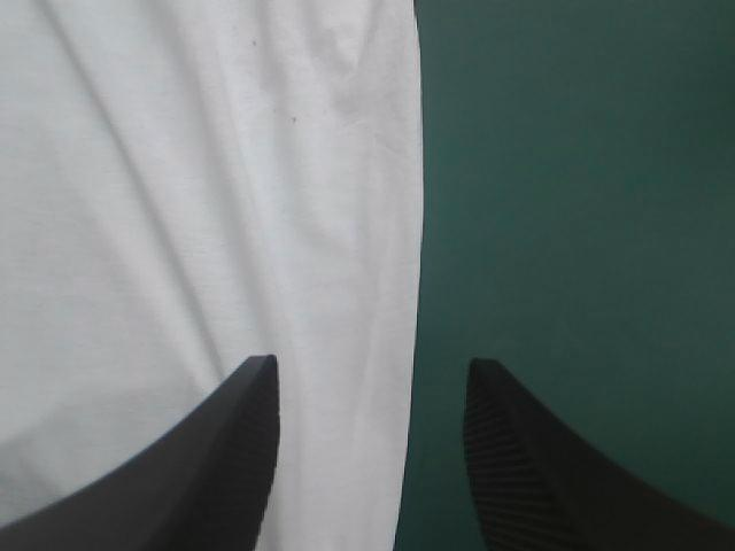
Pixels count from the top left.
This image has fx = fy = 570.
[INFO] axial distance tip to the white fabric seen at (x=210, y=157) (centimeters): 20
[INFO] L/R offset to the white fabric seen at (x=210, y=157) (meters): 0.09 left
